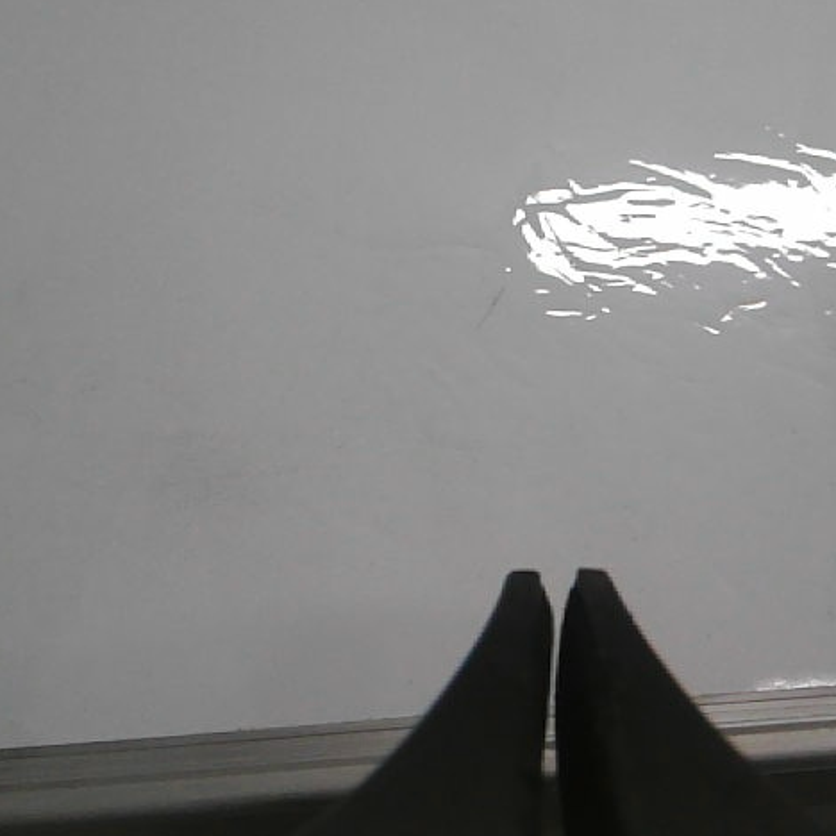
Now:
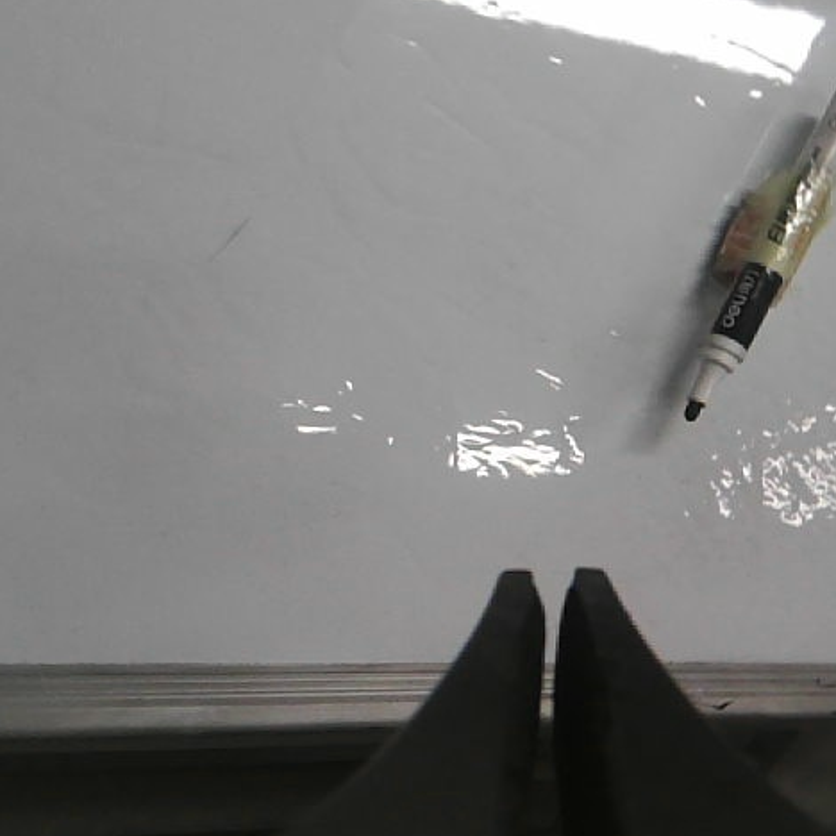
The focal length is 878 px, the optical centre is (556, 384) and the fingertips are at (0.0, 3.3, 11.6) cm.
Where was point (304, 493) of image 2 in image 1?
[601, 524]
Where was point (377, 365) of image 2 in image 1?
[640, 392]
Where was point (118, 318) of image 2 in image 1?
[411, 388]
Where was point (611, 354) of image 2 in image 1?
out of view
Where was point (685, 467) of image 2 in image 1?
out of view
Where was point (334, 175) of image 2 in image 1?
[568, 238]
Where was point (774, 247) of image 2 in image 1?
out of view
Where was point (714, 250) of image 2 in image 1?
out of view
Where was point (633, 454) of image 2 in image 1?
out of view
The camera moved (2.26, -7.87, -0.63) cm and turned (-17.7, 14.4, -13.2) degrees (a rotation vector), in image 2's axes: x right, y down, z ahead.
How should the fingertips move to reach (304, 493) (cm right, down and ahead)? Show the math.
Match in image 1: (601, 524)
Lens distortion: small
Without the rotation = (601, 524) rotated by (17.7, -14.4, 13.2) degrees = (376, 232)
Parallax in y = 232 - 493 = -261 px
Pixels from centre = 232 - 384 = -152 px
Depth = (focal length * move down - pixels from centre * move ahead) / parallax = (878 * (-7.87) - (-152) * (-0.63)) / (-261) = (-6909.86 - 95.76) / (-261) = -7005.62 / (-261) = 26.8 cm
Right of the camera = (x - centre x) * depth / focal length = (304 - 556) * 26.8 / 878 = -7.7 cm
Down from the camera = (y - centre y) * depth / focal length = (493 - 384) * 26.8 / 878 = 3.3 cm
From the fingertips = (right, down, depth) - fingertips = (-7.7, 3.3, 26.8) - (0.0, 3.3, 11.6) = (-7.7, 0.0, 15.2) cm
Is that point where the fingertips would close? no
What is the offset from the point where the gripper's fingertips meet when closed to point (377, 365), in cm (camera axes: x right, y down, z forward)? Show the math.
Match in image 1: (640, 392)
Lens distortion: small
Without the rotation = (640, 392) rotated by (17.7, -14.4, 13.2) degrees = (445, 107)
Parallax in y = 107 - 365 = -258 px
Pixels from centre = 107 - 384 = -277 px
Depth = (focal length * move down - pixels from centre * move ahead) / parallax = (878 * (-7.87) - (-277) * (-0.63)) / (-258) = (-6909.86 - 174.51) / (-258) = -7084.37 / (-258) = 27.5 cm
Right of the camera = (x - centre x) * depth / focal length = (377 - 556) * 27.5 / 878 = -5.6 cm
Down from the camera = (y - centre y) * depth / focal length = (365 - 384) * 27.5 / 878 = -0.6 cm
From the fingertips = (right, down, depth) - fingertips = (-5.6, -0.6, 27.5) - (0.0, 3.3, 11.6) = (-5.6, -3.9, 15.9) cm
Is that point where the fingertips would close? no
